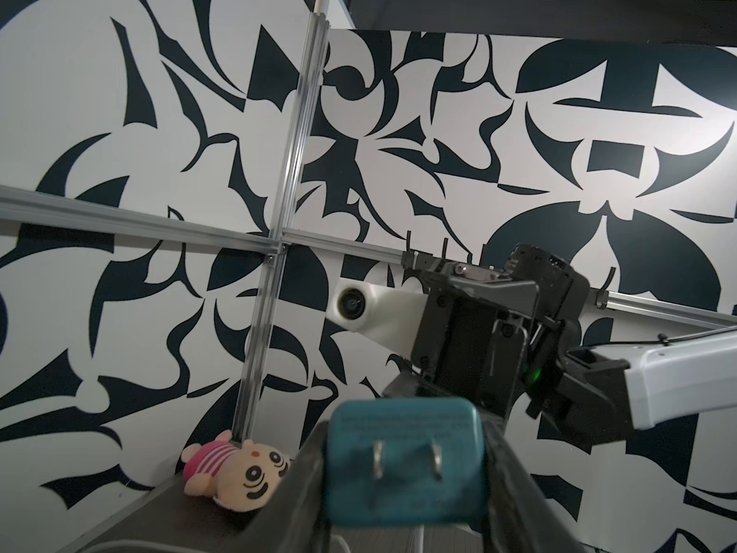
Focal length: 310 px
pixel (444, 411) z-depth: 7 cm
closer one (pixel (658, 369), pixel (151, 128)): pixel (658, 369)
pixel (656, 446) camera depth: 54 cm
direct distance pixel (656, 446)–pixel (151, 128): 99 cm
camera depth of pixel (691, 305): 52 cm
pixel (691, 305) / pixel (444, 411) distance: 74 cm
